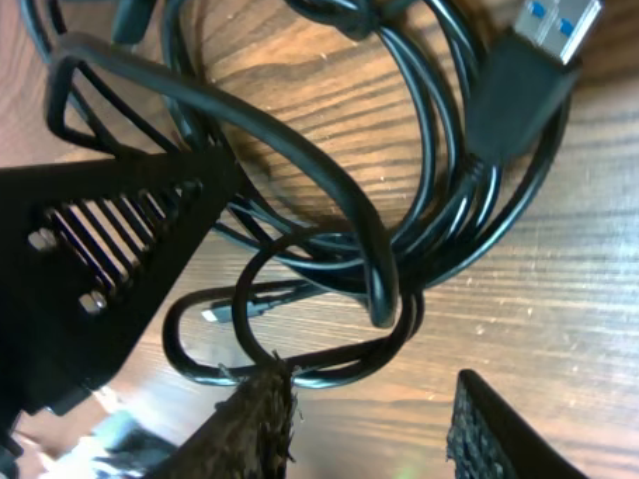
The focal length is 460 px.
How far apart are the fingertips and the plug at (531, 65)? 7.2 centimeters
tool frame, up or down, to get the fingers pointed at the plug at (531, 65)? up
